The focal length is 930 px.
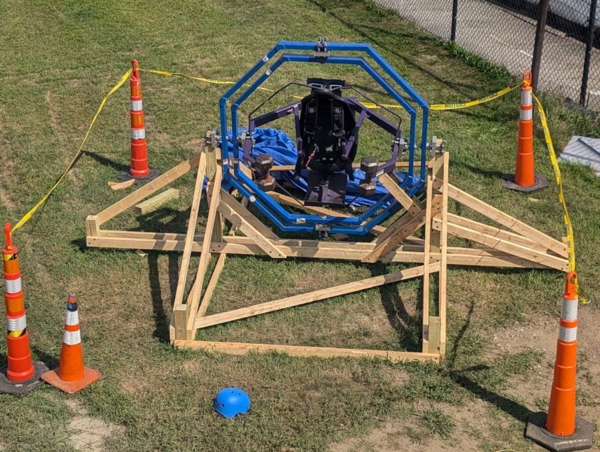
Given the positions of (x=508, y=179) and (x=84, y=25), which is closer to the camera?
(x=508, y=179)

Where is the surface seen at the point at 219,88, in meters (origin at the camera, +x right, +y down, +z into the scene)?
(-1.19, -2.03, 13.71)

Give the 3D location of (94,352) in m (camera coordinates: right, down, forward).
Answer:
(-1.75, 1.08, 7.90)

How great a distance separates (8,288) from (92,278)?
199 cm

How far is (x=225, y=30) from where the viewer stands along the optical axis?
53.6ft

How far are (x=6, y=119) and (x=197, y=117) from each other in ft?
8.58

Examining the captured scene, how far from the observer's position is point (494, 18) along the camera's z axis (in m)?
17.5

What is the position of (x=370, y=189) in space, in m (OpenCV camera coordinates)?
(0.66, -0.34, 8.71)

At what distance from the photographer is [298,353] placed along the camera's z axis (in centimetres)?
781

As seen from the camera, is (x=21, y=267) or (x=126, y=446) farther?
(x=21, y=267)

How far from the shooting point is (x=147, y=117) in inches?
505

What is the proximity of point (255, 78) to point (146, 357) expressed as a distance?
737 centimetres

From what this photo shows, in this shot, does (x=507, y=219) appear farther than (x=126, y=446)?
Yes

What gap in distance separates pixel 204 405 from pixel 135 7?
11829 millimetres

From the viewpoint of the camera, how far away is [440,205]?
8782 millimetres

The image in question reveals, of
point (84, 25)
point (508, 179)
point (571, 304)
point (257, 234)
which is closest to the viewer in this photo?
point (571, 304)

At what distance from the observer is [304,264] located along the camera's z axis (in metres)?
9.25

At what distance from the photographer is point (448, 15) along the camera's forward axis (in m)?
17.4

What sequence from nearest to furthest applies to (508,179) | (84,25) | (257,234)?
(257,234)
(508,179)
(84,25)

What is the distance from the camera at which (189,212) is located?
1026cm

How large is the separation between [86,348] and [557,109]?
7.58 meters

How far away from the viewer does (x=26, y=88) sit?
544 inches

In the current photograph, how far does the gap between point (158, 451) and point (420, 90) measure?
8405 mm
